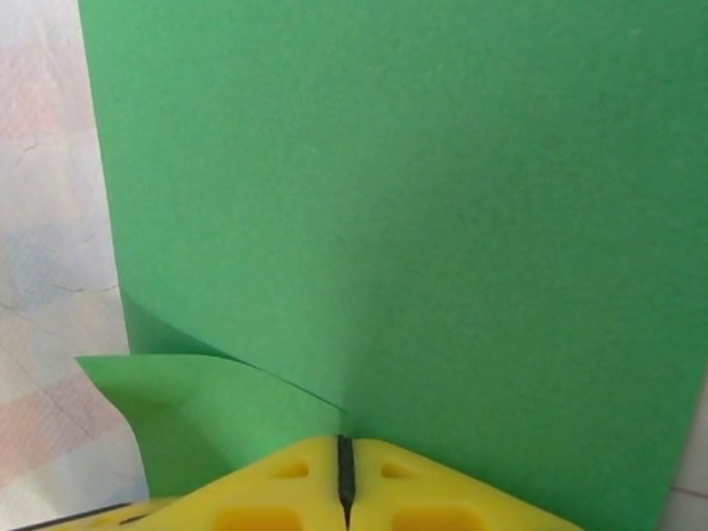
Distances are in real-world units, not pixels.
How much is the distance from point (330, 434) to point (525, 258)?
around 4.7 cm
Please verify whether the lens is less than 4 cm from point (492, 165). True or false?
false
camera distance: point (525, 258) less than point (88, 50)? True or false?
true
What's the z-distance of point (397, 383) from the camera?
around 8.6 cm
